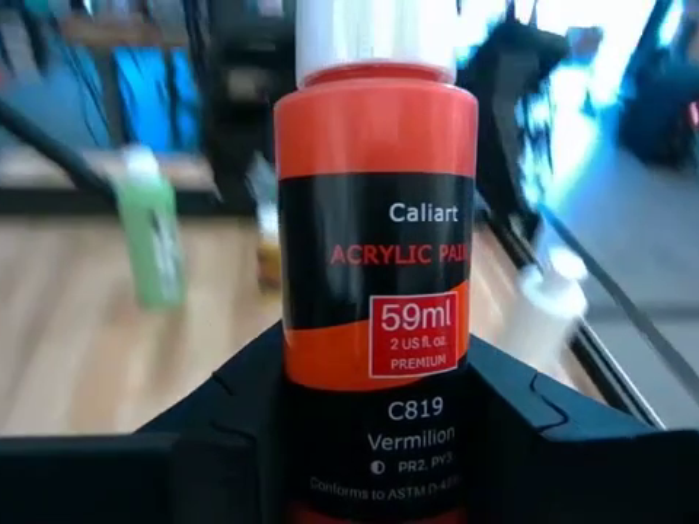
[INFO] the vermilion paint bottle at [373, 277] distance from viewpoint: 71 millimeters.
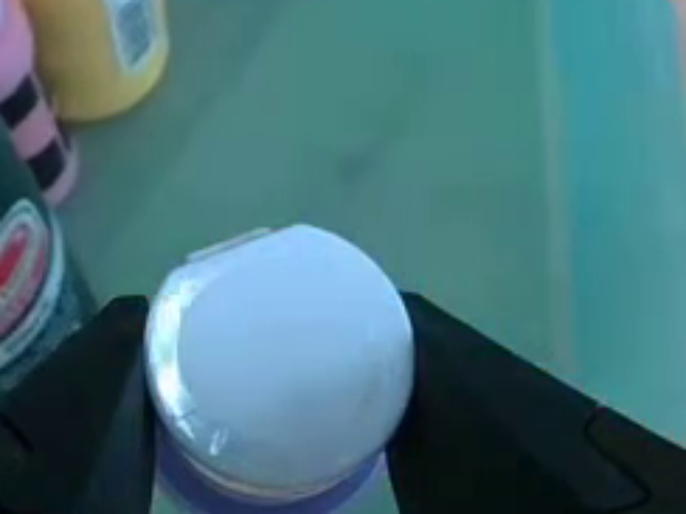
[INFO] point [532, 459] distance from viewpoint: 71 millimeters.
